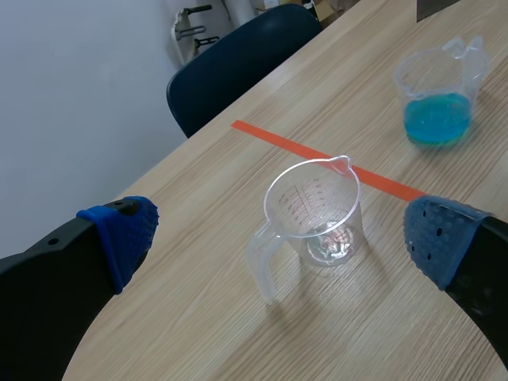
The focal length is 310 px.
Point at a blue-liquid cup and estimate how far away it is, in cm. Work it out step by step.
Pixel: (438, 81)
Edge pixels: (437, 47), (456, 141)
Size in the image = √((456 - 437)² + (141 - 47)²) = 96 px
Physical size ≈ 11.6 cm
Depth = focal length · physical size / size in the image = 310 · 11.6 / 96 = 37.5 cm
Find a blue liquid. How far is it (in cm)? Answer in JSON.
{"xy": [436, 119], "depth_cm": 35.4}
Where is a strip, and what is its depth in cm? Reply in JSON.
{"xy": [390, 186], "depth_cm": 37.0}
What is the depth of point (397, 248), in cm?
31.9
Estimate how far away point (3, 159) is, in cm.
72.1
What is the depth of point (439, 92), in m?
0.328
